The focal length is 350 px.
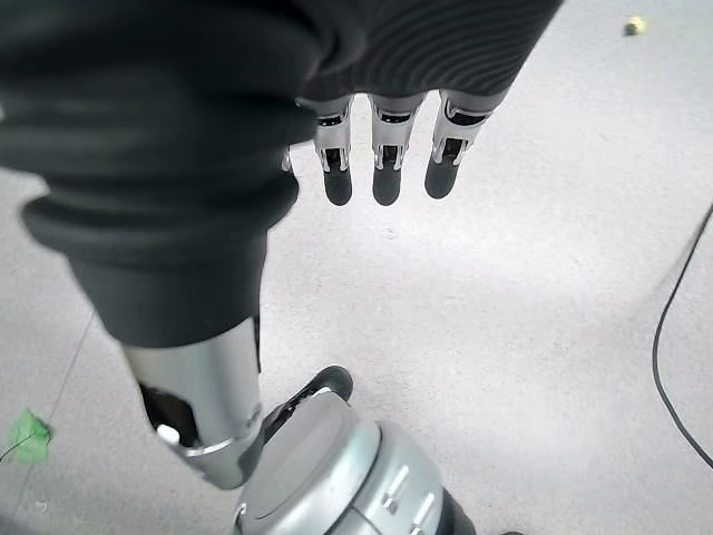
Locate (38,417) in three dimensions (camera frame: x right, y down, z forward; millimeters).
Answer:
(-512, 226, 597)

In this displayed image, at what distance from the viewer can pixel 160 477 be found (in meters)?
0.56

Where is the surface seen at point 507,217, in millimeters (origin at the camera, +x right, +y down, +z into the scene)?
(292, -116, 613)

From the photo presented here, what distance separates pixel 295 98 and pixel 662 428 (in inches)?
28.31

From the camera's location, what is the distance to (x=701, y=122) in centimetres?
62.9

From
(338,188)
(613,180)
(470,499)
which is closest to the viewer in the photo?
(338,188)

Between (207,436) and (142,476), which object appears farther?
(142,476)

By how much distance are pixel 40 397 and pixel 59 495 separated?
164mm

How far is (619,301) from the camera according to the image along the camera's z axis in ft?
1.87

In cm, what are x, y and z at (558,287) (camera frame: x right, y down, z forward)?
(36.0, 0.4, 58.1)

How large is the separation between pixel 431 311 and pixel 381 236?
0.16 meters

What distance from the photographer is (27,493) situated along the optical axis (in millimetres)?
569

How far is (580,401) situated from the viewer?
1.772ft

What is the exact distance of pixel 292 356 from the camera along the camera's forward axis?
1.900ft

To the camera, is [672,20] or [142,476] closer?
[142,476]

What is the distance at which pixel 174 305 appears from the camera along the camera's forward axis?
0.06 meters

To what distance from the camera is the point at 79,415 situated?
23.27 inches

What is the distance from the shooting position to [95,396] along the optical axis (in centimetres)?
59.6

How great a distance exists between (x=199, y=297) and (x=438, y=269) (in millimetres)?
573

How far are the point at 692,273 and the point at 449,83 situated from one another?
730 millimetres

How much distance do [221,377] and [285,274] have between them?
54.8 cm

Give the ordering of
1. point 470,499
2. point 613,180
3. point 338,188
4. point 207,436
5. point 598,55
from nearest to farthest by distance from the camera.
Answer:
point 207,436, point 338,188, point 470,499, point 613,180, point 598,55

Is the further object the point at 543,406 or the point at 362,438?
the point at 543,406
